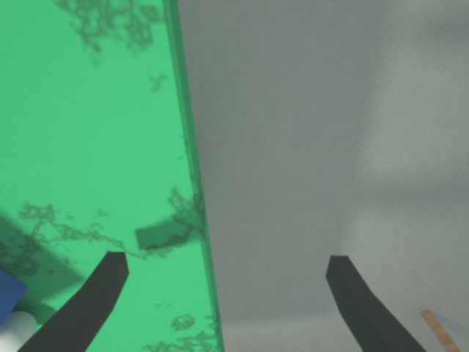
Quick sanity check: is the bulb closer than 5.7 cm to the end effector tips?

No.

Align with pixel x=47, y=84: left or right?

Left.

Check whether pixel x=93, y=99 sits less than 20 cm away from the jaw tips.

Yes.

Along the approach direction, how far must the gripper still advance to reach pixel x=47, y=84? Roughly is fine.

1 cm.

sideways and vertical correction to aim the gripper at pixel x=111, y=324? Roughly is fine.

Left 8 cm; down 7 cm.

